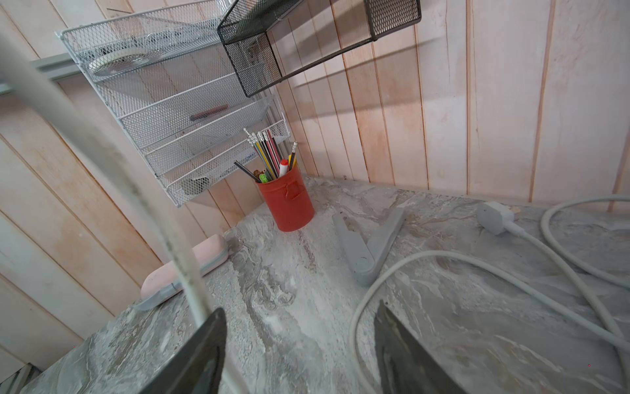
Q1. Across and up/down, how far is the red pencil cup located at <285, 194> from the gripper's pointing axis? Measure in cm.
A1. Left: 3.7 cm and down: 10.6 cm

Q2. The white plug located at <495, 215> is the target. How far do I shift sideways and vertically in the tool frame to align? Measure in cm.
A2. Right: 24.0 cm and down: 5.7 cm

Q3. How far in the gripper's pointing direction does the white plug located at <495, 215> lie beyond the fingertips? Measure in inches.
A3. ~6.9 in

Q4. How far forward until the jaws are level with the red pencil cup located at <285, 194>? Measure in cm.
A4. ~32.5 cm

